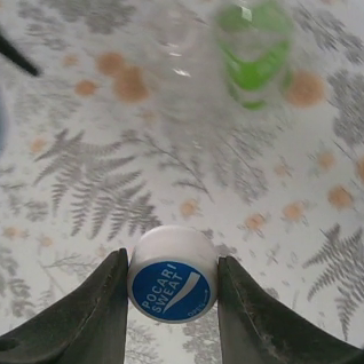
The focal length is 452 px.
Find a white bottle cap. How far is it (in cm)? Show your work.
Location: (172, 287)
Edges: (172, 226), (172, 323)
Apparent size = 323 - 226 = 97 px
True size: about 3.1 cm
Distance from the camera = focal length * true size / apparent size = 452 * 3.1 / 97 = 14.4 cm
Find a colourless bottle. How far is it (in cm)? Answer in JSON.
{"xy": [178, 72], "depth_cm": 34.5}
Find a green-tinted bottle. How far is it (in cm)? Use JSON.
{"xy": [254, 48], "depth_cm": 34.6}
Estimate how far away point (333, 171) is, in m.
0.408
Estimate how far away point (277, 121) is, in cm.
43.4
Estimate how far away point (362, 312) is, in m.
0.364
